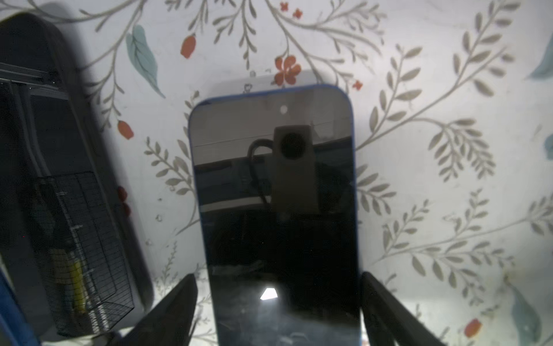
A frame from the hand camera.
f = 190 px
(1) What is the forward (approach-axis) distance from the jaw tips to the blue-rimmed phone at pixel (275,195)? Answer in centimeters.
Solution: 1.0 centimetres
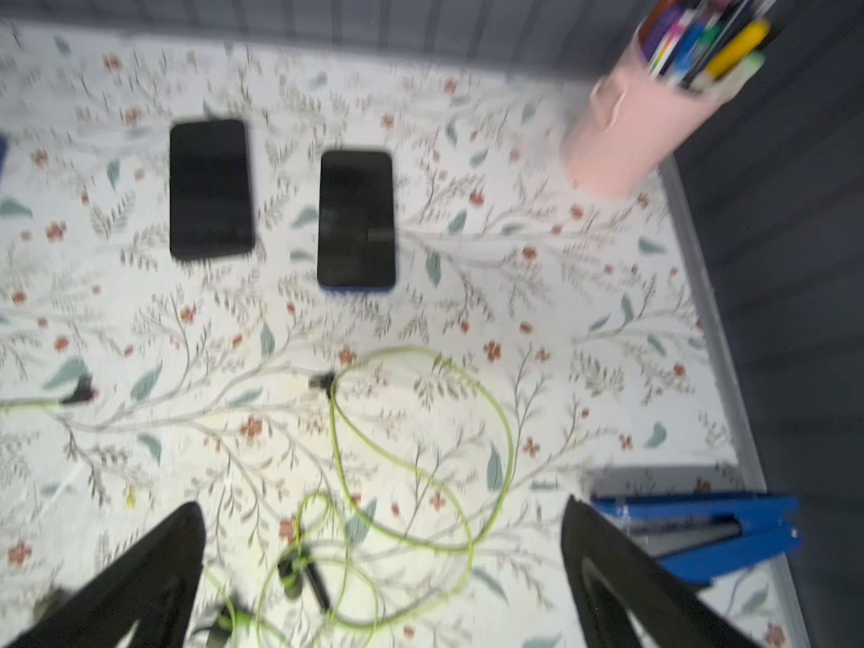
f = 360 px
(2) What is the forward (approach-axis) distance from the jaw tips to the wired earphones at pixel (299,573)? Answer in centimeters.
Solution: 8.9 centimetres
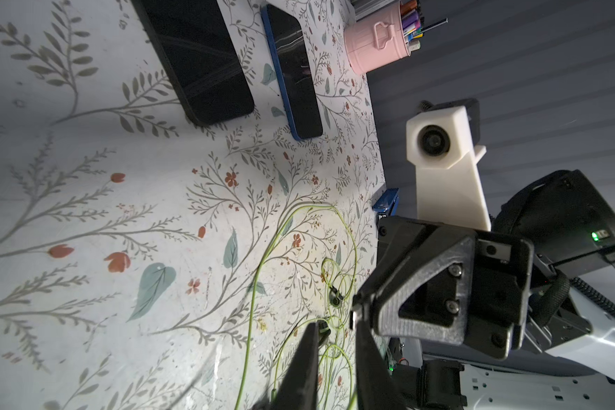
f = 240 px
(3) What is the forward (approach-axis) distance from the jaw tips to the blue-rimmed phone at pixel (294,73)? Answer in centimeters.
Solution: 27.6 centimetres
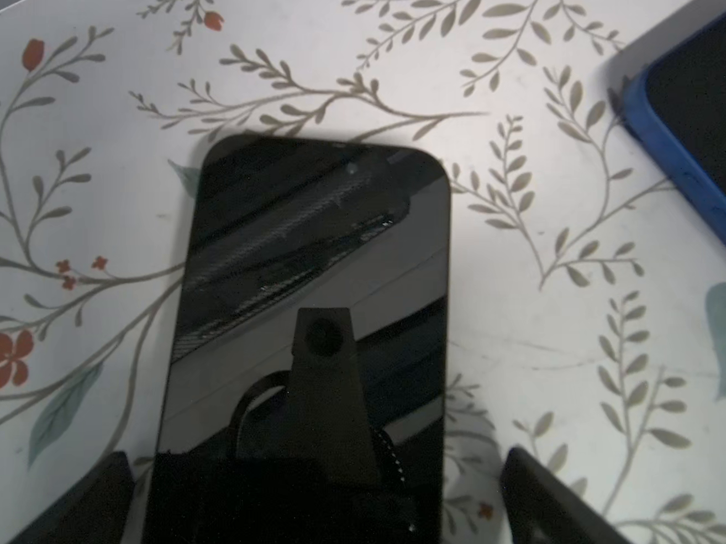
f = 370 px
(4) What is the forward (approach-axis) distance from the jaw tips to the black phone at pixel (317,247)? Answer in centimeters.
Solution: 3.6 centimetres
